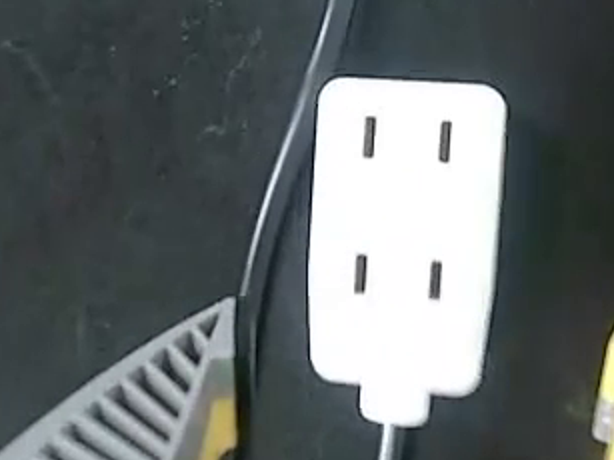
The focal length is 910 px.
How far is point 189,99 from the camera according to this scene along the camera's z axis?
162mm

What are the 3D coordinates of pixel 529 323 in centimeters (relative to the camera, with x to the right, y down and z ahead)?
(3.7, 1.5, 15.4)

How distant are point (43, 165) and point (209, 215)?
0.033 metres

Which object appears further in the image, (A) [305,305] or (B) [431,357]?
(A) [305,305]

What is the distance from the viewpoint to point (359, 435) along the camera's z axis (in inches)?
6.27

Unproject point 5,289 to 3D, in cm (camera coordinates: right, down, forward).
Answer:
(-5.6, 1.1, 16.9)

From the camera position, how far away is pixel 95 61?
0.165 meters

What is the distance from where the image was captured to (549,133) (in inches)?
5.99

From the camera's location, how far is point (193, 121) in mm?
162

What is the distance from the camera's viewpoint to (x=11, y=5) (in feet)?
0.548

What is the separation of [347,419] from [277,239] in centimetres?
3.3

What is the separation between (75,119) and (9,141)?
14 mm

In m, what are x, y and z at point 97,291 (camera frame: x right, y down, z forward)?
(-0.038, 0.011, 0.166)

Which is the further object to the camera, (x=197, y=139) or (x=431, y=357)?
(x=197, y=139)

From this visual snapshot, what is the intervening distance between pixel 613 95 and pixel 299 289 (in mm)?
62

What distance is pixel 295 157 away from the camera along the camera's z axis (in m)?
0.159

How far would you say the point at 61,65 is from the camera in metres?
0.166

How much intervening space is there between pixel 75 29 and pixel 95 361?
0.200 feet

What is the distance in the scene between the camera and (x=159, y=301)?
0.539ft

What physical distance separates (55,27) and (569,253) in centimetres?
10.0
